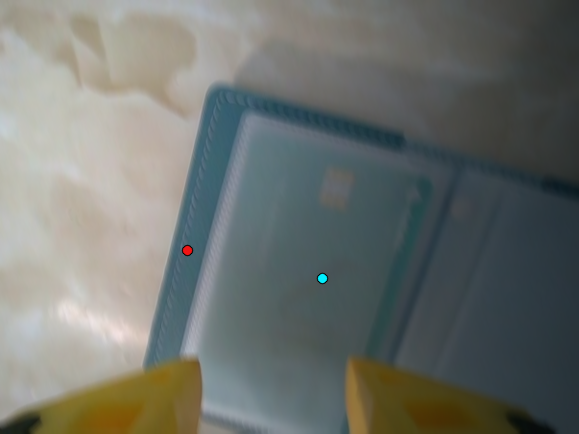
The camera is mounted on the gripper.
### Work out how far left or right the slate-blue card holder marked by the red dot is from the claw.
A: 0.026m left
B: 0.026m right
A

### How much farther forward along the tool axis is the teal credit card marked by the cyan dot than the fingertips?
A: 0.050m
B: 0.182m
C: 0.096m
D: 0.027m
D

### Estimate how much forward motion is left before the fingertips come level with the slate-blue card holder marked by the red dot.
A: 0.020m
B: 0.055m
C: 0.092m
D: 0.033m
D

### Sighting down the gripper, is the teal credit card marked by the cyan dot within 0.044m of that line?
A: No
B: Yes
B

